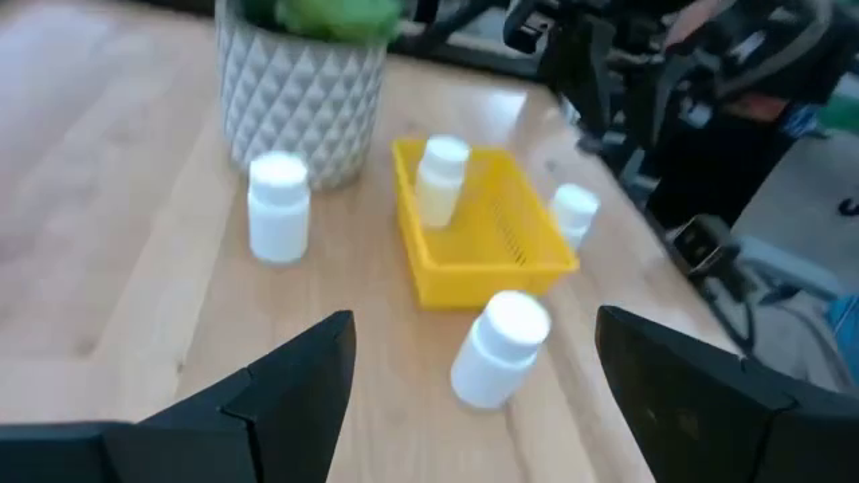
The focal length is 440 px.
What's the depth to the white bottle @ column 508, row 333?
about 0.228 m
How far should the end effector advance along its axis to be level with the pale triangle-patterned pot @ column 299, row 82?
about 0.237 m
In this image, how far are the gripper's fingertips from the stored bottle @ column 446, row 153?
about 0.254 m
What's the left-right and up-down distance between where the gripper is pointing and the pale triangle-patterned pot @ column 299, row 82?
left by 0.107 m, up by 0.060 m
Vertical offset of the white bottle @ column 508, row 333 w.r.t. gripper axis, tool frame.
down by 0.066 m
